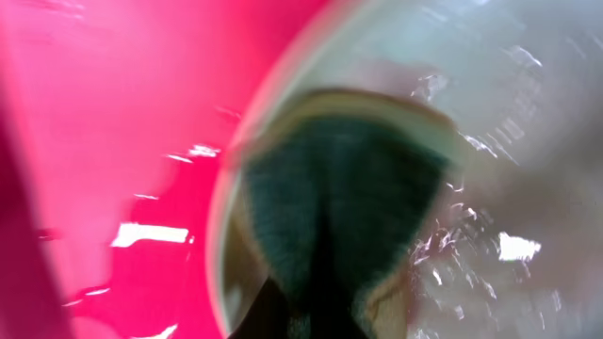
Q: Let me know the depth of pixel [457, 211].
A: 9.6 cm
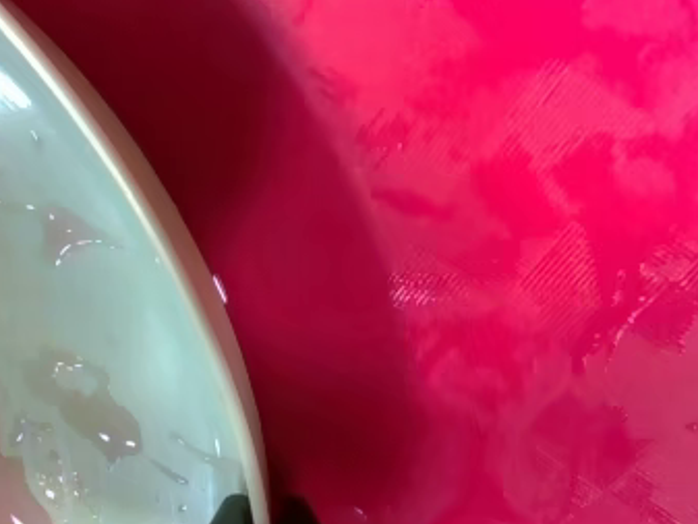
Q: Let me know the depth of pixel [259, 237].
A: 8.4 cm
